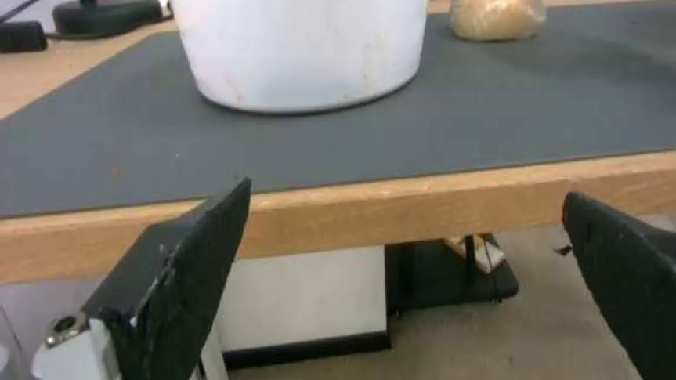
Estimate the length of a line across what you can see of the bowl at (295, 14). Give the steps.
True size: about 18.8 cm
Opposite edges: (174, 14), (426, 14)
Apparent size = 426 - 174 = 252 px
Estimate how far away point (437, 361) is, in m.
1.122
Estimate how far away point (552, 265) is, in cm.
140.6
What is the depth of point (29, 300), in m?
0.855
